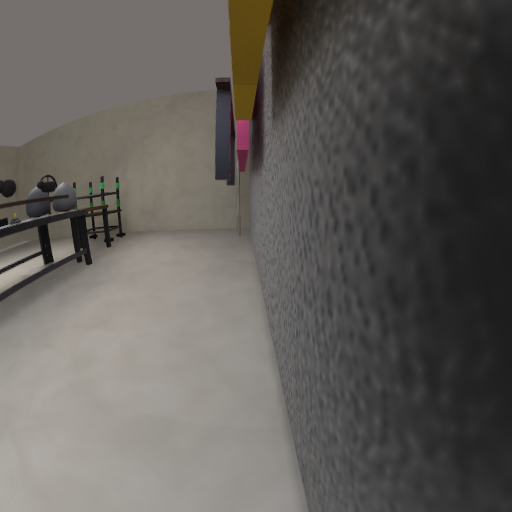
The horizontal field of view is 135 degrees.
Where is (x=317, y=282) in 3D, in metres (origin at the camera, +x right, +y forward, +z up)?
(0.137, 0.470, -0.059)

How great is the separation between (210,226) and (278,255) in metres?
4.222

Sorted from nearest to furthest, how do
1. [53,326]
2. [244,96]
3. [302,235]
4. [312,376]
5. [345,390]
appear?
[345,390] → [312,376] → [302,235] → [244,96] → [53,326]

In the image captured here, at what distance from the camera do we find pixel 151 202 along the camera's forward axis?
470.8cm

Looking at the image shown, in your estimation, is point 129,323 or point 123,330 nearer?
point 123,330

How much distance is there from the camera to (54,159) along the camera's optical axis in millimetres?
3999

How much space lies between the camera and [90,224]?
4.696 meters

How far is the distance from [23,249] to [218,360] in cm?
642.5

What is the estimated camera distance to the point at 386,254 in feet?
0.732

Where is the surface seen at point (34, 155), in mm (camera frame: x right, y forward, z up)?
(-7088, 3807, 3216)

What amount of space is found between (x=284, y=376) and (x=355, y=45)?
41.07 inches

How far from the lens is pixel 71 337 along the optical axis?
3.369 ft

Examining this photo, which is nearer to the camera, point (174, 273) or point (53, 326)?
point (53, 326)

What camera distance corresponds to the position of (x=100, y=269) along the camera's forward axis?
228.4cm

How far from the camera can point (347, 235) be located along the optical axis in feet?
1.063

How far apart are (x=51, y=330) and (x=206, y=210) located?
13.701 feet

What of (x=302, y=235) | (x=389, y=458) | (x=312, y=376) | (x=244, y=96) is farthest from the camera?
(x=244, y=96)

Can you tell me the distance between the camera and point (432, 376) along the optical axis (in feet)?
0.426

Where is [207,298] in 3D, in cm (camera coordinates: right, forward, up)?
(-39.4, 172.1, -34.6)

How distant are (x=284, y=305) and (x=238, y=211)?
132.34 inches

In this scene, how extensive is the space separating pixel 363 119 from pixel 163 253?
10.287 ft

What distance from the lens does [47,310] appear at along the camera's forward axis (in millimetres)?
1253
